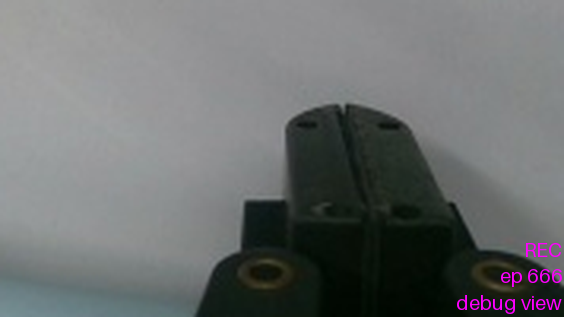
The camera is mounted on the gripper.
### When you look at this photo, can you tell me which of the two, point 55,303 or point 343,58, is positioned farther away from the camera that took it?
point 343,58

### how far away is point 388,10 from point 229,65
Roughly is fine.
about 33 mm

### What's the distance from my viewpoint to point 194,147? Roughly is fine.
about 122 mm

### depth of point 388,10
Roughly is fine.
about 133 mm

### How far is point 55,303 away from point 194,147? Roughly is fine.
about 41 mm

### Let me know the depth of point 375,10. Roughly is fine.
about 132 mm

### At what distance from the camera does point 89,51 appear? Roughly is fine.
about 128 mm

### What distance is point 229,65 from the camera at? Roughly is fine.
about 128 mm

